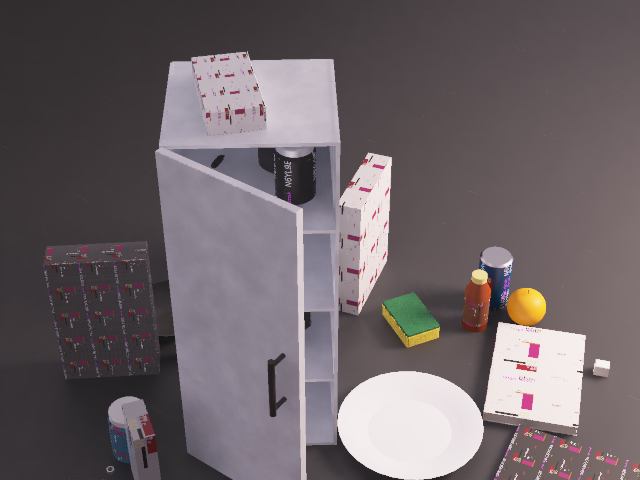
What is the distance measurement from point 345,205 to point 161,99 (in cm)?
98.5

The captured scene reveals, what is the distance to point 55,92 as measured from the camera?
3.04 m

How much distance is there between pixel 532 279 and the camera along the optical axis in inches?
95.94

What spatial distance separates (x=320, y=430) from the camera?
2.10 meters

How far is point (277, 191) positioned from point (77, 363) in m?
0.62

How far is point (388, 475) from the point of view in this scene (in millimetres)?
1989

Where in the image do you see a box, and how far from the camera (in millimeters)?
(103, 309), 2104 millimeters

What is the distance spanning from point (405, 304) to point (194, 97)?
2.449 ft

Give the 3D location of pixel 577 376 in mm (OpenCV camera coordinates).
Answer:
(486, 258, 2179)

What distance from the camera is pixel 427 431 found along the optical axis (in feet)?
6.88

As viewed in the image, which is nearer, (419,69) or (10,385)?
(10,385)

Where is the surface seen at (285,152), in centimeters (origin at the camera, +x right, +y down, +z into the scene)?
(-5.3, -13.4, 176.3)

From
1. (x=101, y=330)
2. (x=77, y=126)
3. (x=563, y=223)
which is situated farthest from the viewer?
(x=77, y=126)

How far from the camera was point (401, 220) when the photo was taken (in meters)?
2.60

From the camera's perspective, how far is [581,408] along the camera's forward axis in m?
2.15

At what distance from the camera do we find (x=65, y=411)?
84.29 inches

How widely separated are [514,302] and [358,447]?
18.39 inches

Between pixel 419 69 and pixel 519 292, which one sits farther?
pixel 419 69
